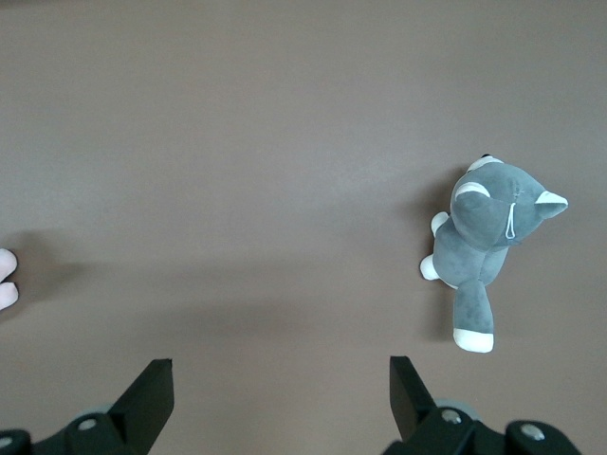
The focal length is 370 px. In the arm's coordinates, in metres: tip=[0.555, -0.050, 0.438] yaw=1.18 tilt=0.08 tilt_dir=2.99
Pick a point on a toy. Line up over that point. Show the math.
Toy: at (500, 204)
Spot straight below the gripper: (302, 255)
Gap right in the picture ≈ 0.250 m
Gap up in the picture ≈ 0.077 m
Picture right, in the arm's axes = (cos(yaw), sin(yaw)) = (cos(1.18), sin(1.18)) = (0.381, 0.925)
Picture up, in the arm's axes = (-sin(yaw), cos(yaw)) = (-0.925, 0.381)
Move = gap right × picture right + gap up × picture up = 0.250 × (0.381, 0.925) + 0.077 × (-0.925, 0.381) = (0.024, 0.261) m
Goal = tip + move = (0.555, -0.050) + (0.024, 0.261) = (0.579, 0.211) m
Distance to move = √(0.024² + 0.261²) = 0.262 m
Lined up already (within 0.02 m)? 0.262 ≥ 0.02, so no
